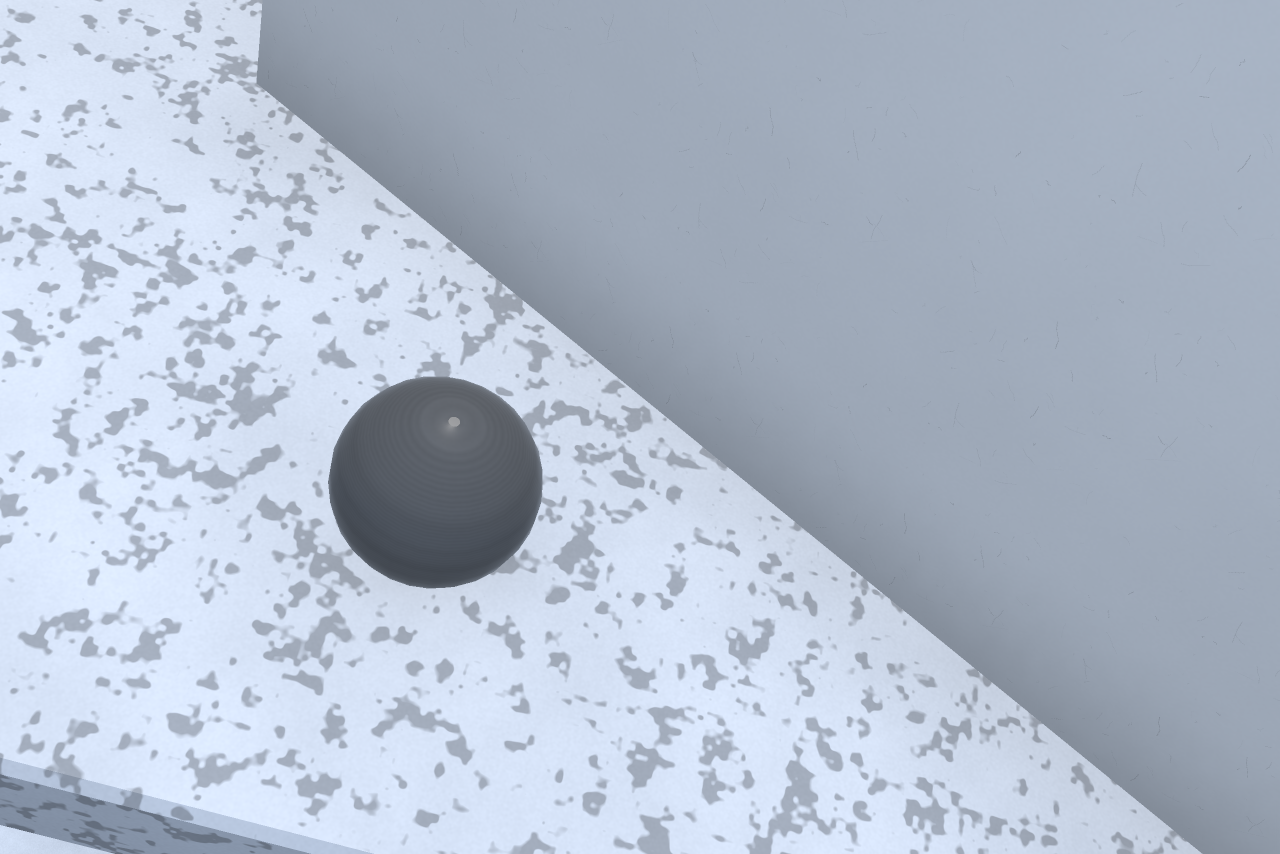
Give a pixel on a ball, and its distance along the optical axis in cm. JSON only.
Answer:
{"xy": [435, 482], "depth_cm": 24.7}

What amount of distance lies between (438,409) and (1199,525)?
0.134 m

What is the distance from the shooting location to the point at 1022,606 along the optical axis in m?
0.281

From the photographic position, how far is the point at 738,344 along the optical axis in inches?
11.39

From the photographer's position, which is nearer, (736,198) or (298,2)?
(736,198)

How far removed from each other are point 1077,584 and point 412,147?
0.559ft

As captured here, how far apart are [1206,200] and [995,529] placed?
85mm

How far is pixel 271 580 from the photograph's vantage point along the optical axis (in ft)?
0.880

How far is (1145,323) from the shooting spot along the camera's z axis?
22.8cm

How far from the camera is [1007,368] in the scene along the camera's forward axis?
0.822 feet

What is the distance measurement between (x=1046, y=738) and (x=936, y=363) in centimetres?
8.9

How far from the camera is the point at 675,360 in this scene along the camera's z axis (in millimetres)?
304

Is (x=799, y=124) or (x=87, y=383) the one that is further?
(x=87, y=383)

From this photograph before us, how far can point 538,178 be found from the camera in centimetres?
29.8

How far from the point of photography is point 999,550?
0.277 m

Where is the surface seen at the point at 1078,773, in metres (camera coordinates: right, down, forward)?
(0.090, 0.071, 0.292)

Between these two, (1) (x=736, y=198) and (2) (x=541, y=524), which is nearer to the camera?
(1) (x=736, y=198)

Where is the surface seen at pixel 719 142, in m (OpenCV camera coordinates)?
(0.015, -0.053, 0.262)
